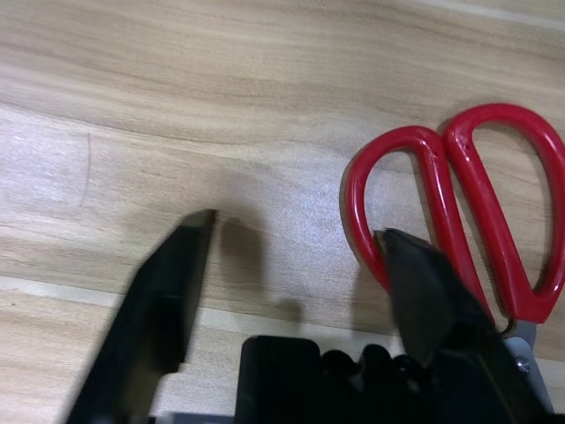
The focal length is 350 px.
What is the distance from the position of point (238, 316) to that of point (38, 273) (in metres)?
0.074

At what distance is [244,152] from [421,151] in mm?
64

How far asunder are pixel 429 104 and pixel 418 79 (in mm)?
10

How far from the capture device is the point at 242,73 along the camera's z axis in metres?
0.128

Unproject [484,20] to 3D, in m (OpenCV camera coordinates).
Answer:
(0.077, -0.073, 0.127)

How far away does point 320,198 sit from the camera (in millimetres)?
124

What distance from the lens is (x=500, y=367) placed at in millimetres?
68

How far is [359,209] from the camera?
0.393ft

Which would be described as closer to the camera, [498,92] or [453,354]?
[453,354]

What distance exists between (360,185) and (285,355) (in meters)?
0.069

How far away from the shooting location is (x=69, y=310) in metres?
0.122

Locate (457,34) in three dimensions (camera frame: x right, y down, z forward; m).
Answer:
(0.067, -0.068, 0.127)

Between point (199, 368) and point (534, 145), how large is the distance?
147mm

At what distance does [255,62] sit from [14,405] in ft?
0.488

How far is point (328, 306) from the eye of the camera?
122 mm

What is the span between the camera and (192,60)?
0.129m

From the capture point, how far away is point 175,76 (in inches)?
5.08

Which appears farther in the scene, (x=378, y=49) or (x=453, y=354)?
(x=378, y=49)

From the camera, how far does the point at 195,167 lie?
126mm

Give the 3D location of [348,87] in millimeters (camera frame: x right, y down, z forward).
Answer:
(25, -47, 126)
